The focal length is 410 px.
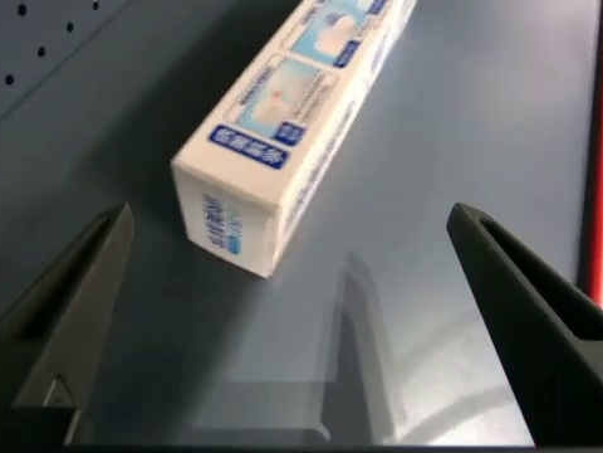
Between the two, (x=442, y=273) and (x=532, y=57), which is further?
(x=532, y=57)

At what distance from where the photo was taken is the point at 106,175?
210 mm

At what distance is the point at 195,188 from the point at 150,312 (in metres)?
0.065

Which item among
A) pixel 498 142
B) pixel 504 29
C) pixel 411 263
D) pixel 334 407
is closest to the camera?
pixel 334 407

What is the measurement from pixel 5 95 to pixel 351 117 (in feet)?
0.634

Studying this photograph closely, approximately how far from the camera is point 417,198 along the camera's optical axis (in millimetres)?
212

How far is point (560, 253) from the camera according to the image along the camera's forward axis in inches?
7.81

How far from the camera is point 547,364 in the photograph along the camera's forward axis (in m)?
0.088

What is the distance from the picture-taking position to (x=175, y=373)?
15.9 centimetres

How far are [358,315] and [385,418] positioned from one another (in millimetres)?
41

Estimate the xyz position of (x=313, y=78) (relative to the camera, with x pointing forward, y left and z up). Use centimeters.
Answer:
(16.4, -0.5, 5.8)

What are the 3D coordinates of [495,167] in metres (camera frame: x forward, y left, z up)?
(0.224, -0.101, 0.030)

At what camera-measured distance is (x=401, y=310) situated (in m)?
0.179

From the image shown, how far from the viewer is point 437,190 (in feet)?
0.704

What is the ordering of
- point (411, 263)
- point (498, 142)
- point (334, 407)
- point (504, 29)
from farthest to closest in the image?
point (504, 29), point (498, 142), point (411, 263), point (334, 407)

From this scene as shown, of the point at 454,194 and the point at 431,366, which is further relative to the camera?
the point at 454,194

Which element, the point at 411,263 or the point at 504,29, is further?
the point at 504,29

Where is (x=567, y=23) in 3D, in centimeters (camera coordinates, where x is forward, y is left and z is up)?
(29.6, -17.8, 13.7)

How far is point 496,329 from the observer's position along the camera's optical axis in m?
0.106

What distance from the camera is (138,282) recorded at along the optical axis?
0.587 feet

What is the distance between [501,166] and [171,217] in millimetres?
172

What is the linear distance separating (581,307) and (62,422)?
10.1 cm

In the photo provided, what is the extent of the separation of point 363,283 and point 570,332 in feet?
0.340
